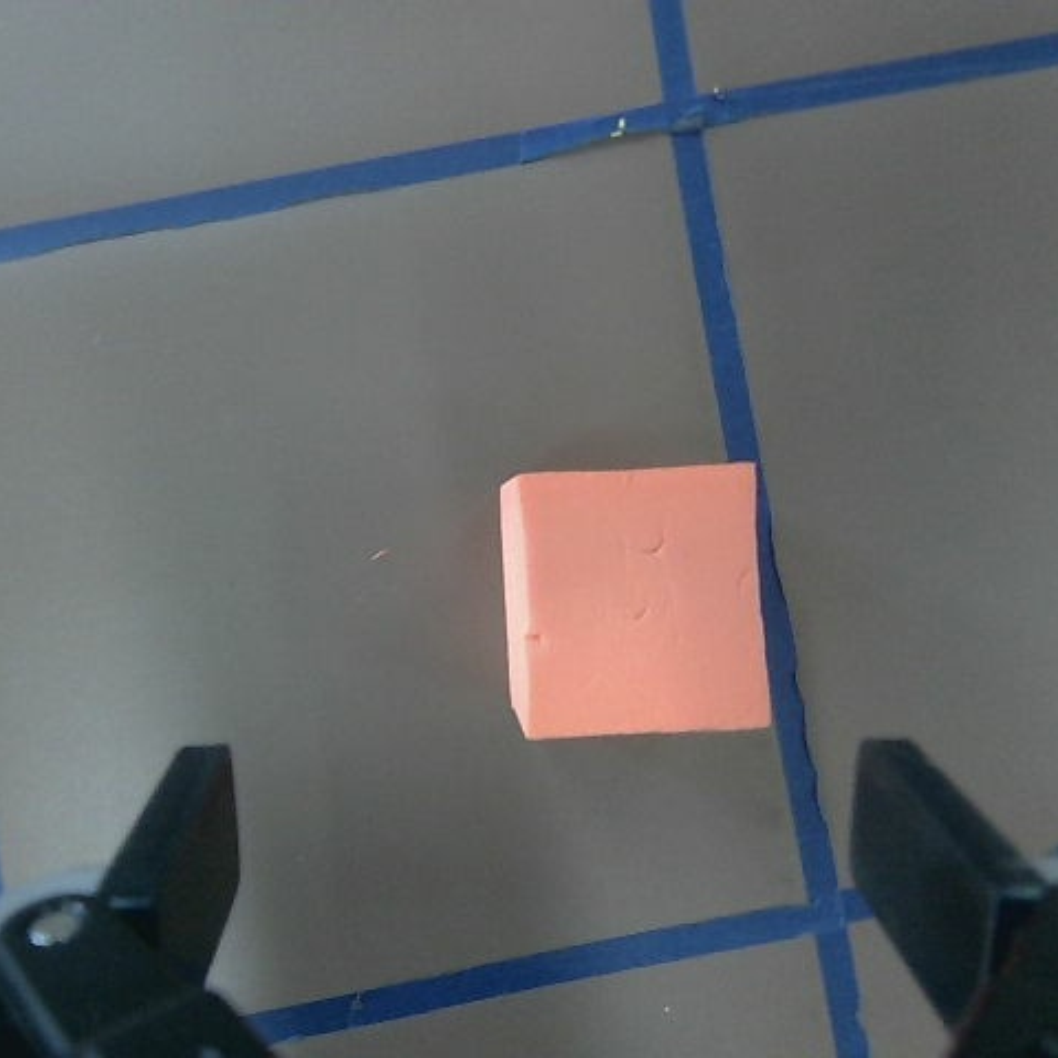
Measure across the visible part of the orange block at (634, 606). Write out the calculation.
True size ~ 6.2 cm
Opposite edges: (628, 470), (641, 732)
Size in the image = sqrt((641 - 628)**2 + (732 - 470)**2) = 262 px
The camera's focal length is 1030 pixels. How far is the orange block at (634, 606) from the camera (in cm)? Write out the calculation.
Depth = focal length * true size / size in the image = 1030 * 6.2 / 262 = 24.4 cm
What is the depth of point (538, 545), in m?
0.24
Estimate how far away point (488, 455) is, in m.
0.30
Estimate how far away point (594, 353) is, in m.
0.30
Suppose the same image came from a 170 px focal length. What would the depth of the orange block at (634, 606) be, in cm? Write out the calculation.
Depth = focal length * true size / size in the image = 170 * 6.2 / 262 = 4.0 cm
